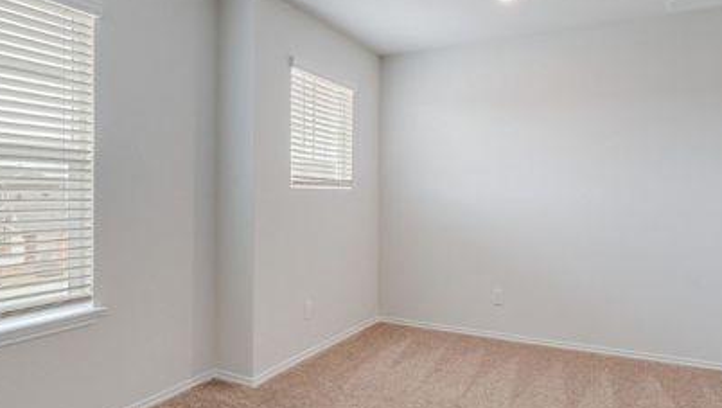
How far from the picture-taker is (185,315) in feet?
9.79

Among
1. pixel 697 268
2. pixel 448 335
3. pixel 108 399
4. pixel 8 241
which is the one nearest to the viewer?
pixel 8 241

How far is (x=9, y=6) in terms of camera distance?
210 centimetres

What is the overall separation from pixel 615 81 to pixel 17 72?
3.70m

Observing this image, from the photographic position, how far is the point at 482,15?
140 inches

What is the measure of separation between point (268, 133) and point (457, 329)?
231cm

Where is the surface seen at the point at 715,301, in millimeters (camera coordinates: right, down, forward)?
(2373, 648, 3490)

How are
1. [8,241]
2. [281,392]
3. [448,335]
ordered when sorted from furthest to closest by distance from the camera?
1. [448,335]
2. [281,392]
3. [8,241]

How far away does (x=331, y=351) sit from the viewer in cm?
375

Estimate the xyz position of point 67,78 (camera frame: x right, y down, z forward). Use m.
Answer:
(-1.37, -0.59, 2.33)

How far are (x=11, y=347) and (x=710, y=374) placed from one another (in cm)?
397

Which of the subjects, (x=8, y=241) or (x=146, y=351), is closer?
(x=8, y=241)

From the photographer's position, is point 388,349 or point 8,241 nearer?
point 8,241

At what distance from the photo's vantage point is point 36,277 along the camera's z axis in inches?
88.5

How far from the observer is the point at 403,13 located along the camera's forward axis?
351 centimetres

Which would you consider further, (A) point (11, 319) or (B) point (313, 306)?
(B) point (313, 306)

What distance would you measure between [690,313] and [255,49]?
3.38 metres

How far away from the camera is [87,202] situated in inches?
95.5

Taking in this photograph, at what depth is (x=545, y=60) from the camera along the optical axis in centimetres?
394

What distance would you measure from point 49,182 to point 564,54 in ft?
11.5

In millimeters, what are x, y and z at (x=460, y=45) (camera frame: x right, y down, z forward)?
(822, -1313, 4228)

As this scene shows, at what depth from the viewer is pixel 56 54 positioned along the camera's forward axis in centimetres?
229

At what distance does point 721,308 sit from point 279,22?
348 cm
